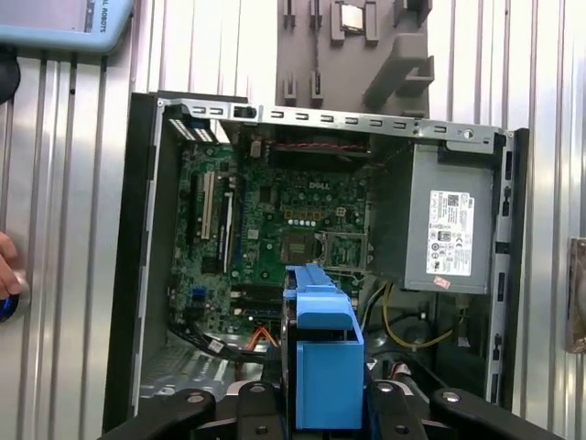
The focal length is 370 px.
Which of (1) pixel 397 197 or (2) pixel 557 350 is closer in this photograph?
(1) pixel 397 197

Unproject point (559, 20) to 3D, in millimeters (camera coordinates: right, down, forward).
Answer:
(387, -292, 517)

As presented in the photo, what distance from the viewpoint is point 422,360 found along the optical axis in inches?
18.22

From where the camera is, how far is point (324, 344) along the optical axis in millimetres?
112

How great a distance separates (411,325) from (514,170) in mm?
245

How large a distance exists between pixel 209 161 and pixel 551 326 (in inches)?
20.66

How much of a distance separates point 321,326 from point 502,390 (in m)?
0.30

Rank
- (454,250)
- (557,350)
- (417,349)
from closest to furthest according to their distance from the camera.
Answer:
(454,250) → (417,349) → (557,350)

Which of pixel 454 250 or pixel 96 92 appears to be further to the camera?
pixel 96 92

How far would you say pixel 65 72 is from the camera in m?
0.49

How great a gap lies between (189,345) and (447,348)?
0.32 meters

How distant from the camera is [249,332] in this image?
0.46 m

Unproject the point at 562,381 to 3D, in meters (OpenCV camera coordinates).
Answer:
(0.381, 0.221, 0.504)

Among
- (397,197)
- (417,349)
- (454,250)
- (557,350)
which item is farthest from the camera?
(557,350)

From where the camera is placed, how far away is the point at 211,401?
0.353 feet

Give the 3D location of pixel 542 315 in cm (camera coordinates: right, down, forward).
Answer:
(35.4, 12.9, 50.5)

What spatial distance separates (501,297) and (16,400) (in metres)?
0.60

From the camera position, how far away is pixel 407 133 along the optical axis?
1.072 ft

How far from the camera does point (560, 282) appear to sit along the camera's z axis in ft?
1.66

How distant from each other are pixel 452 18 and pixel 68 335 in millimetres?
688

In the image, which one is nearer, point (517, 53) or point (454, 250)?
point (454, 250)

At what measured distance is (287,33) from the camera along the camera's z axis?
0.49 meters

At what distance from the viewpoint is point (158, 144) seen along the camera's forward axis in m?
0.32
